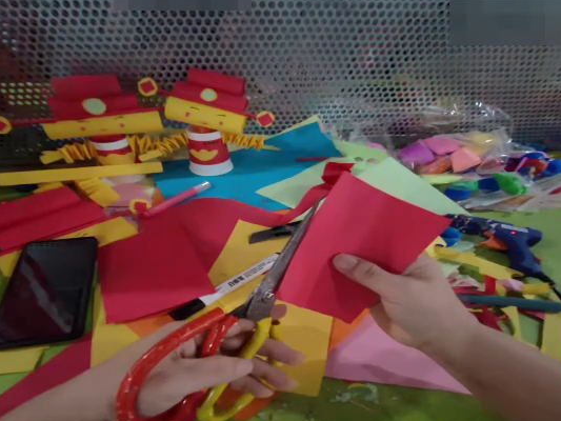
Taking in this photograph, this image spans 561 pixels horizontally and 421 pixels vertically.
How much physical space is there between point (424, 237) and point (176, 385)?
198mm

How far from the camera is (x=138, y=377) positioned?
137 mm

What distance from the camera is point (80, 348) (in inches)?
9.65

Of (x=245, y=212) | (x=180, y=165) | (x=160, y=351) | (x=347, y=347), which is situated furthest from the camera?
(x=180, y=165)

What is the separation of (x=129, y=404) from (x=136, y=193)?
42.6 cm

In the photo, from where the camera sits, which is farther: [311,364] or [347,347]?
[347,347]

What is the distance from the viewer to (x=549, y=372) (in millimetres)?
176

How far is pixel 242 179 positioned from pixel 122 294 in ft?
0.969

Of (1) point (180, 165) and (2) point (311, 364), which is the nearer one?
(2) point (311, 364)

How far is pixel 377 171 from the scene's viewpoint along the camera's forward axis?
0.472m

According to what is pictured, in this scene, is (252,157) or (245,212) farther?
(252,157)

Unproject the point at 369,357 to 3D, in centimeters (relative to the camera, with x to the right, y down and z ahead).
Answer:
(7.5, 16.0, 25.0)

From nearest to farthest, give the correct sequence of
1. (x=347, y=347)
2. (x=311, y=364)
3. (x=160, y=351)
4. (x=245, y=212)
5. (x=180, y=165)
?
(x=160, y=351), (x=311, y=364), (x=347, y=347), (x=245, y=212), (x=180, y=165)

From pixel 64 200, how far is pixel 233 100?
0.913 feet

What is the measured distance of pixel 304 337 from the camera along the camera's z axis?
0.259 metres

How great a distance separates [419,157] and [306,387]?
51.5 cm

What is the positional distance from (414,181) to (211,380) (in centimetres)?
41.8

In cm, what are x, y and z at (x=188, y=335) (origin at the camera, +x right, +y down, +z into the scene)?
(-4.7, 8.4, 15.4)

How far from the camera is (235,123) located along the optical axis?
0.498 meters

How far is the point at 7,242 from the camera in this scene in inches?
13.81

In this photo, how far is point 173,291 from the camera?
0.979 feet

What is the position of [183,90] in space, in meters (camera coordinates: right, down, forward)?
(-0.130, -0.201, 0.492)

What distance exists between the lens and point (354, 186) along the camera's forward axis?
22.6cm
